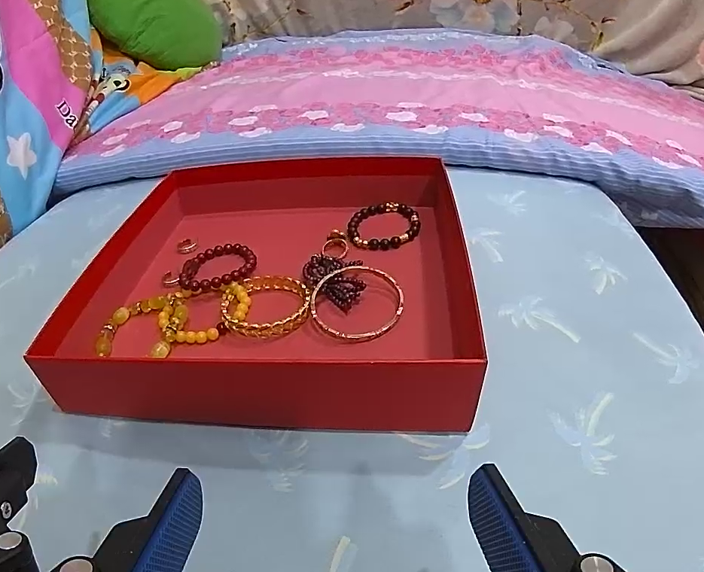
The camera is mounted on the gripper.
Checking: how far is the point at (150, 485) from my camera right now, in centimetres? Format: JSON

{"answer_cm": 20}

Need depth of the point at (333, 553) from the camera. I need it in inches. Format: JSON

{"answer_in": 7}

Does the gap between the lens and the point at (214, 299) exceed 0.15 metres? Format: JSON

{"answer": true}

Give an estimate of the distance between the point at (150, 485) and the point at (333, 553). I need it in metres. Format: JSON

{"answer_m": 0.10}

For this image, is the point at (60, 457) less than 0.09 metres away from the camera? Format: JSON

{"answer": false}

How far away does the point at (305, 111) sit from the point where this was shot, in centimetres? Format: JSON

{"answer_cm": 57}

